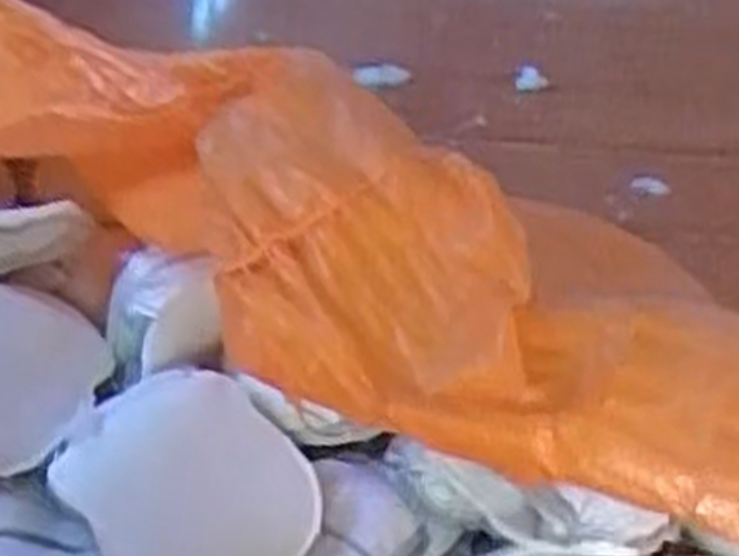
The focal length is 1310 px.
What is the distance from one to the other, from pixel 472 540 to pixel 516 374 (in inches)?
16.77

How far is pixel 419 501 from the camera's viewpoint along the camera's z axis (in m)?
0.888

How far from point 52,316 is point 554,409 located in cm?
53.6

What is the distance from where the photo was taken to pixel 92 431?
861mm

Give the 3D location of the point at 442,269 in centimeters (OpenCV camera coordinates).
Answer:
(2.8, -0.3, 51.2)

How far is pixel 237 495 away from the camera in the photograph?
2.804ft

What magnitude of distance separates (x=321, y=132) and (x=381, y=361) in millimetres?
127

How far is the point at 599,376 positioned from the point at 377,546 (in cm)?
41.0

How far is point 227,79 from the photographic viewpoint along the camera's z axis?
828 mm

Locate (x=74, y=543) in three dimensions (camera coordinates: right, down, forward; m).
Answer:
(-0.189, 0.169, 0.824)

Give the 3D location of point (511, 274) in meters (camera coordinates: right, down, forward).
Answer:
(0.054, -0.001, 0.503)

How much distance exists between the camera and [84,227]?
964 millimetres

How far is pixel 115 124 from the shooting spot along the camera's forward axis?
858 millimetres

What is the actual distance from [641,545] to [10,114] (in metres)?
0.523

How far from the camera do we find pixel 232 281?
529 millimetres

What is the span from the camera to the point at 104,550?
0.819 m

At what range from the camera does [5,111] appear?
3.097ft
